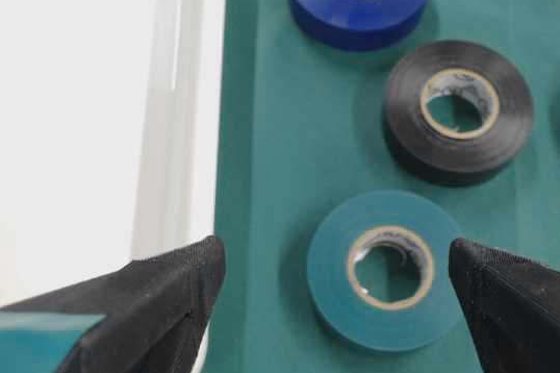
Tell me how wide the black roll at <443, 156> is. In m, please.
0.070 meters.
How far into the scene is the blue roll at <345, 19>, counting from the camera? In m, please.
0.324 meters.
